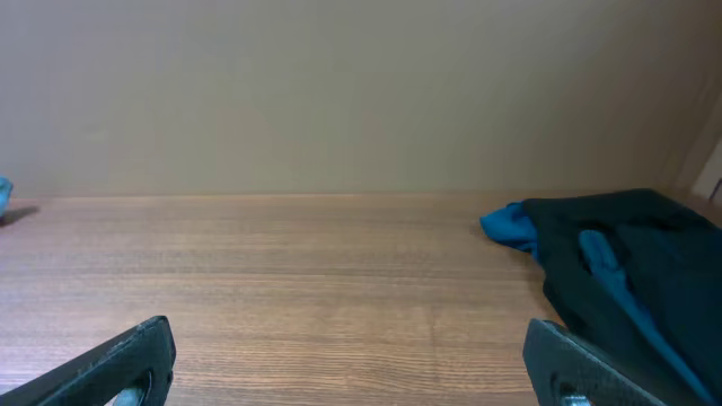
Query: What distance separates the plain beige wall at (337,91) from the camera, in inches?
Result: 21.6
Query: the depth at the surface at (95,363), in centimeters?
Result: 6.7
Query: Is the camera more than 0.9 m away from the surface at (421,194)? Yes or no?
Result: No.
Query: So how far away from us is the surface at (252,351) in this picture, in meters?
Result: 0.330
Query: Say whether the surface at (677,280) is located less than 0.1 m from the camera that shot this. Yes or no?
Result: No.
